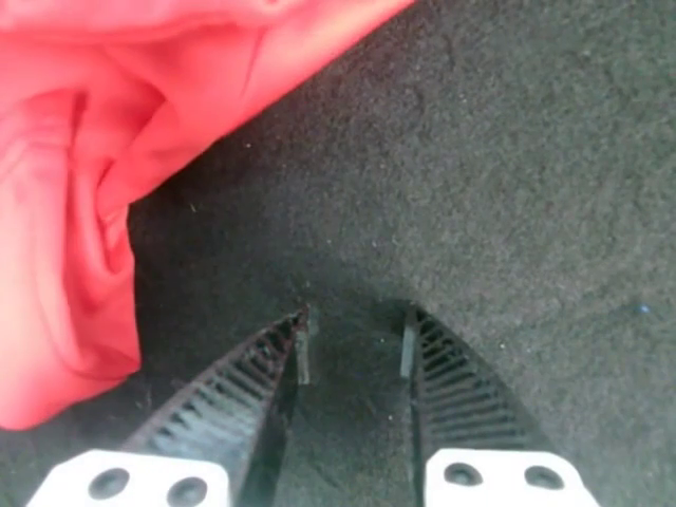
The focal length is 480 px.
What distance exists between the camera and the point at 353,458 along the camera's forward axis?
135 millimetres

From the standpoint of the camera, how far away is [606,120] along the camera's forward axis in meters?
0.116

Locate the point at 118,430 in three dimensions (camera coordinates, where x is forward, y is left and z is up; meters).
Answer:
(0.159, 0.070, -0.061)

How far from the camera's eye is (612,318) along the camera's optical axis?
0.380 feet

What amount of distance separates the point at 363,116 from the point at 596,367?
0.087 m

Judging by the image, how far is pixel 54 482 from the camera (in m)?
0.073

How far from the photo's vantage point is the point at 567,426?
0.119 m

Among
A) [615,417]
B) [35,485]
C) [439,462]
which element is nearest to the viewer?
[439,462]

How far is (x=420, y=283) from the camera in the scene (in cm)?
12.9

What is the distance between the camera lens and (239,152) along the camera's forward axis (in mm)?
145

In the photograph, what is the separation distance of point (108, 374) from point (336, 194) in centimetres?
8.0

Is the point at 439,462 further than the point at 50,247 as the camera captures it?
No

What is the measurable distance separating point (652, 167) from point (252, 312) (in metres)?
0.110

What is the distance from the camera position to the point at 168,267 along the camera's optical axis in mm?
152

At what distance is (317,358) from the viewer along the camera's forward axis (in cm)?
13.8

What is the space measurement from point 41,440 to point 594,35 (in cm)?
20.9

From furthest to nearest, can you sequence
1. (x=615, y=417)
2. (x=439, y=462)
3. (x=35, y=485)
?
(x=35, y=485) → (x=615, y=417) → (x=439, y=462)

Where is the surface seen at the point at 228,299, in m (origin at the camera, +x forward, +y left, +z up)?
(0.146, 0.031, -0.016)

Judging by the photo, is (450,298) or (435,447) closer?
(435,447)

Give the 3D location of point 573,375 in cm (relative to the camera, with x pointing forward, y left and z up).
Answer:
(11.8, -5.9, -3.2)

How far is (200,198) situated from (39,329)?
0.183ft

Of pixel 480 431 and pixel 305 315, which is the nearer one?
pixel 480 431

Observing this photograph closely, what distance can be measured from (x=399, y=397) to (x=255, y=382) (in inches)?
1.92
